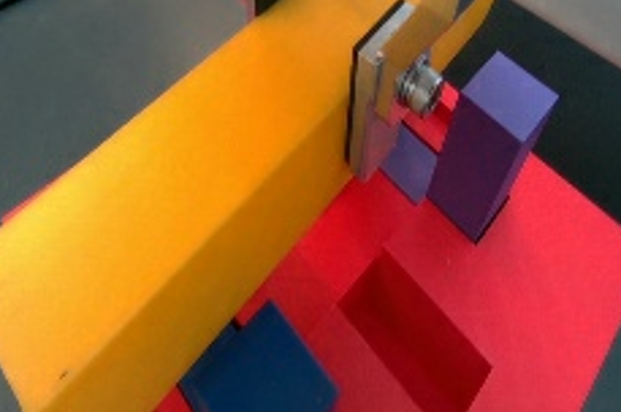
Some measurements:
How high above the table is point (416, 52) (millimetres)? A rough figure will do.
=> 163
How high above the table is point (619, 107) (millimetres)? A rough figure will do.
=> 58
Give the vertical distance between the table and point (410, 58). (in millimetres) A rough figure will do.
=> 162
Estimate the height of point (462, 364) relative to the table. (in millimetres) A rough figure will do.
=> 36
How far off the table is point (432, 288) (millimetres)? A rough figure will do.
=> 53
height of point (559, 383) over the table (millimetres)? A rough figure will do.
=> 54
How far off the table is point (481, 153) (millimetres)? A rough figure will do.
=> 92
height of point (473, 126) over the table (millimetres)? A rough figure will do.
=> 99
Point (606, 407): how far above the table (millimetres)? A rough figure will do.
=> 0
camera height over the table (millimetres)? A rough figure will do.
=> 229
